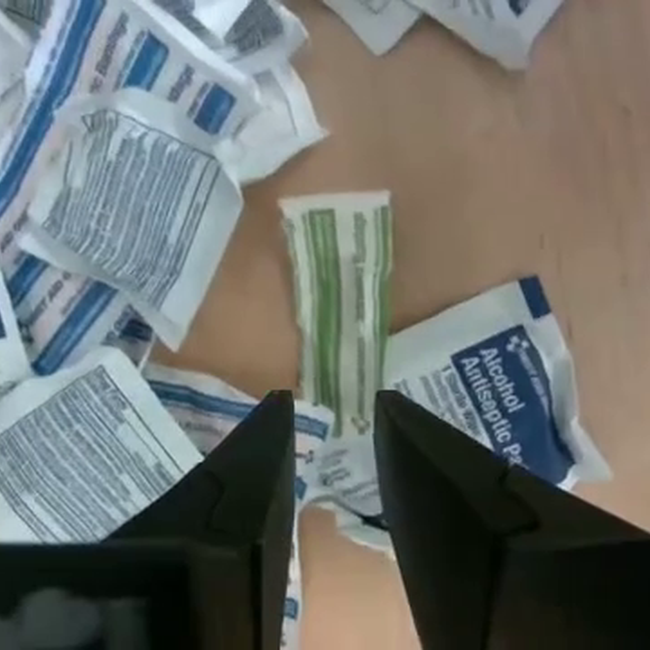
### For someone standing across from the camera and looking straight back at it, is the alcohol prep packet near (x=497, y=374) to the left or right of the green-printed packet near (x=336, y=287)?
left

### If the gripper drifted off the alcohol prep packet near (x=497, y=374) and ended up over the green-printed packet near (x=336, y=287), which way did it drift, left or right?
left

